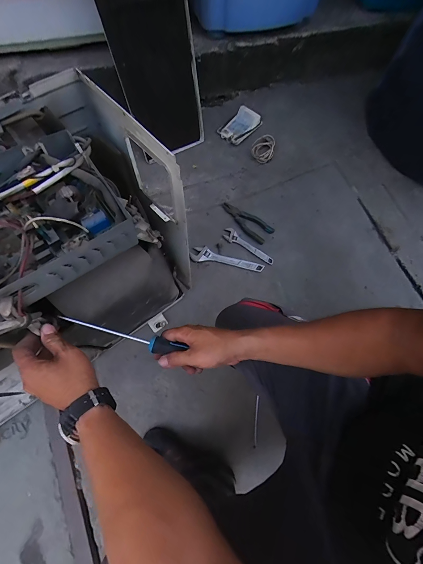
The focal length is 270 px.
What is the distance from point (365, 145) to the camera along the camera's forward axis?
0.99 meters

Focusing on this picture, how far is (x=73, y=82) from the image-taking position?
0.41 m

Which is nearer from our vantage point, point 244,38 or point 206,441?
point 206,441

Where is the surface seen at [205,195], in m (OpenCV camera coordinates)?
(-0.022, -0.314, 0.972)

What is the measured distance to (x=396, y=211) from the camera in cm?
86.3

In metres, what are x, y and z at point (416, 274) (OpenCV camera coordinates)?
(0.614, -0.023, 0.800)

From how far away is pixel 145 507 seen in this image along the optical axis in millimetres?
256

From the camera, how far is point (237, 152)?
3.363 ft

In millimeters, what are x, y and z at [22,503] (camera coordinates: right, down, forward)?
(-481, 565, 679)

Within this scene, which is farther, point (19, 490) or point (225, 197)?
point (225, 197)

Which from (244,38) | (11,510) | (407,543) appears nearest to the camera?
(407,543)

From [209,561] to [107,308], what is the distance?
39.1 cm

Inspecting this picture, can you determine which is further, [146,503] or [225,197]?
[225,197]

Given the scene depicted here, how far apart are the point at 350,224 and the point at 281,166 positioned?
0.33 m

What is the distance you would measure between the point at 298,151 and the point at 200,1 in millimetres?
586

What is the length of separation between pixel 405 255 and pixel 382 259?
0.07 meters

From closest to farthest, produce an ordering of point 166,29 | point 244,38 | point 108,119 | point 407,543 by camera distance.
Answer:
point 407,543 → point 108,119 → point 166,29 → point 244,38

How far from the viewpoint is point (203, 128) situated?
1018mm

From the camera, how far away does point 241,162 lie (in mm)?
1019

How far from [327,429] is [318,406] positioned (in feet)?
0.12

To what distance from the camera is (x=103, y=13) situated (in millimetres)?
683

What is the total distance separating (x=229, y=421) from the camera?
2.436ft

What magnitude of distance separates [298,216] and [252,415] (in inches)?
25.25
